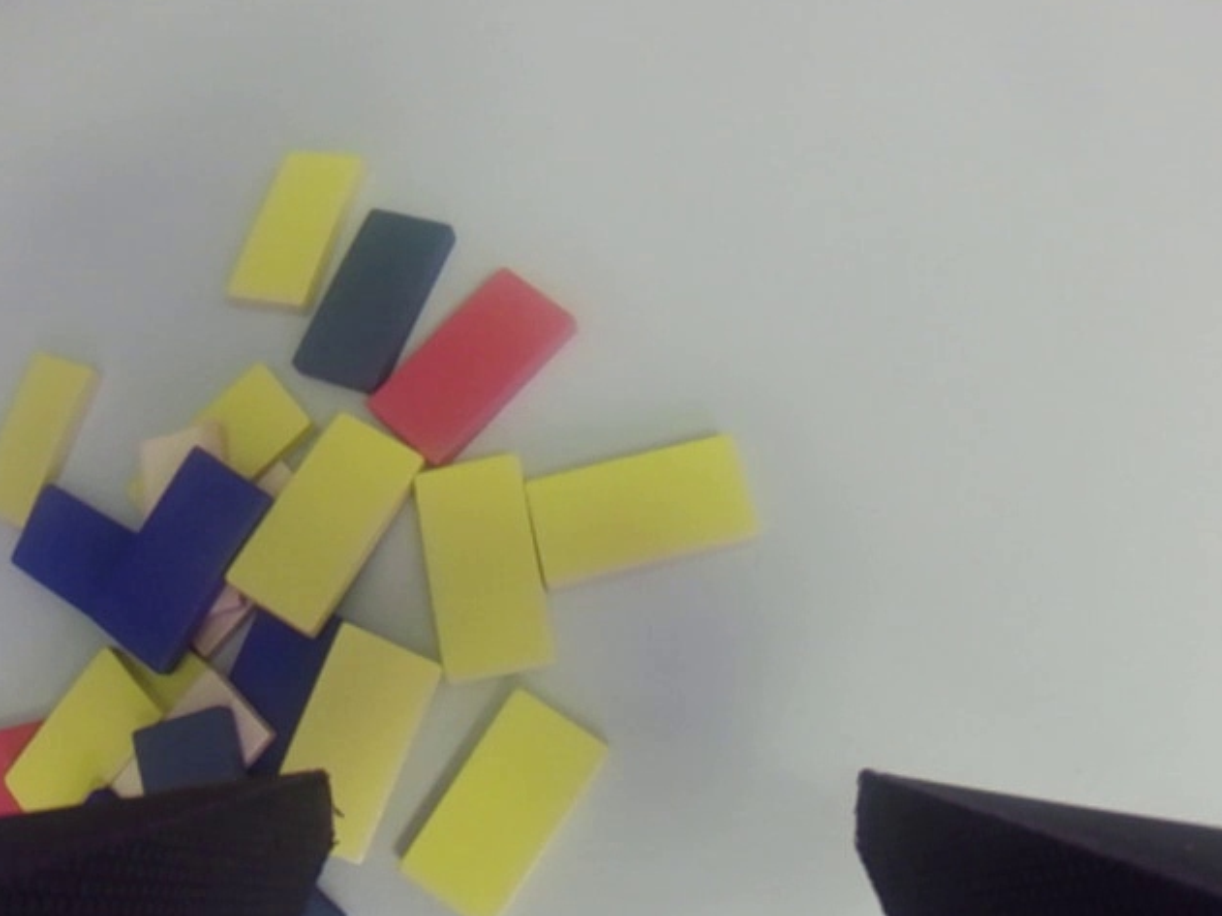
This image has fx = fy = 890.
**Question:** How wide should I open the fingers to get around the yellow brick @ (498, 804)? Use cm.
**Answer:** 2.1 cm.

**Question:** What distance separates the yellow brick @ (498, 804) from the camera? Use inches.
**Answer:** 6.2 in.

